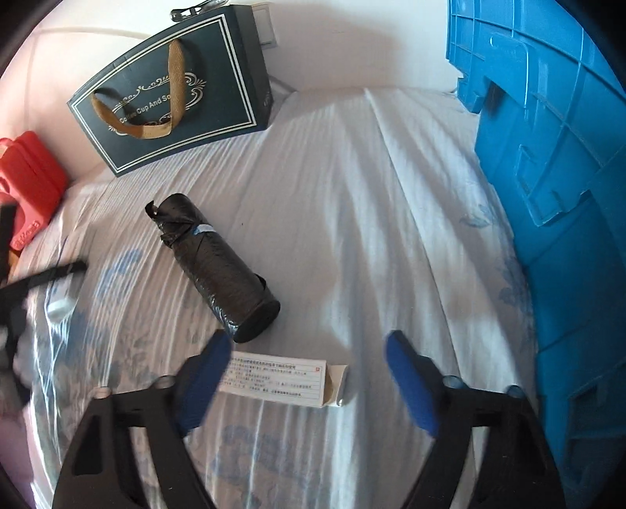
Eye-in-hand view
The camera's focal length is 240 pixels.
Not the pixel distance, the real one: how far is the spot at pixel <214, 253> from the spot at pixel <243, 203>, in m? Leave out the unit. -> 0.073
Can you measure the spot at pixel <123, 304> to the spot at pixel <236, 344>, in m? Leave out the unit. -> 0.128
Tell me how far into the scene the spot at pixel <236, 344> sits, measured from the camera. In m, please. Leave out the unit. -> 0.148
